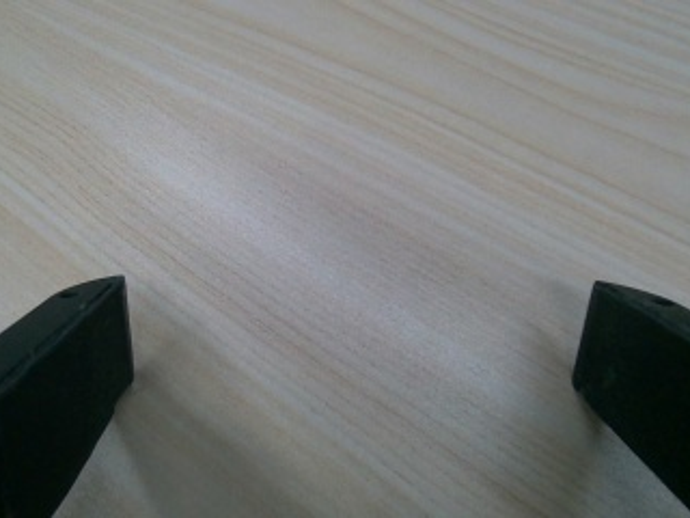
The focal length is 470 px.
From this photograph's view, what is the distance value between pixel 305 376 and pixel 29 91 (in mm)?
118

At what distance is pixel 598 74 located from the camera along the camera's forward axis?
0.147 metres

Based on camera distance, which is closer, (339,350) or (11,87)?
(339,350)

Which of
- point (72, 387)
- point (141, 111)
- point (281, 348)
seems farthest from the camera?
point (141, 111)

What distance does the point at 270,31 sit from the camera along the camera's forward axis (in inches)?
5.79

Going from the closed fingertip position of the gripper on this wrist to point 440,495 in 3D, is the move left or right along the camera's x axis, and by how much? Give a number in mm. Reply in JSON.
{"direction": "right", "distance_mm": 19}

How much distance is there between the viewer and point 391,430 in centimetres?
9.8

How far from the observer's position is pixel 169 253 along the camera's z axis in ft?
0.366

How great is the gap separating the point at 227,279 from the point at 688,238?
11.5cm

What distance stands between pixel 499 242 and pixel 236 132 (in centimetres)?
7.6

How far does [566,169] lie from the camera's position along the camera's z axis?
131mm

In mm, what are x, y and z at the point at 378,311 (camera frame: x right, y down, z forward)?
(7, 12, 109)

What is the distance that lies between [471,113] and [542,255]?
0.046 m

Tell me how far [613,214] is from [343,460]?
9.1cm

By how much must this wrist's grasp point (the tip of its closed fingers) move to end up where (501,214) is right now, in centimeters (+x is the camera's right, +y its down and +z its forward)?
(4.0, -1.8, 1.0)

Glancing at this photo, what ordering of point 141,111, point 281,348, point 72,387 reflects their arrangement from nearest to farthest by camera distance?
1. point 72,387
2. point 281,348
3. point 141,111

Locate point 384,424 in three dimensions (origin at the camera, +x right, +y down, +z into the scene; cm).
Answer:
(0.8, 3.4, 9.8)

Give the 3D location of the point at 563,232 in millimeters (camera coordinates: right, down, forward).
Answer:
(54, -7, 122)

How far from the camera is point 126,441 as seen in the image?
93 mm

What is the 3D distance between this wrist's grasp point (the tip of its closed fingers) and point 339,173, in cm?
3.2

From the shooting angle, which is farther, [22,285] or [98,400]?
[22,285]

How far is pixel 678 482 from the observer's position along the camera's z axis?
0.071 meters

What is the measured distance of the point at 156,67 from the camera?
0.138 meters

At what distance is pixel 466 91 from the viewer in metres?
0.140

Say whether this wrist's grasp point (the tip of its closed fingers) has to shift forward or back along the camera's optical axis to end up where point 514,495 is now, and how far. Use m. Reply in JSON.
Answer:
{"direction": "back", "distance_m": 0.018}

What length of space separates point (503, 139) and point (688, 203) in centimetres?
4.9

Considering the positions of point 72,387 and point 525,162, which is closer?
point 72,387
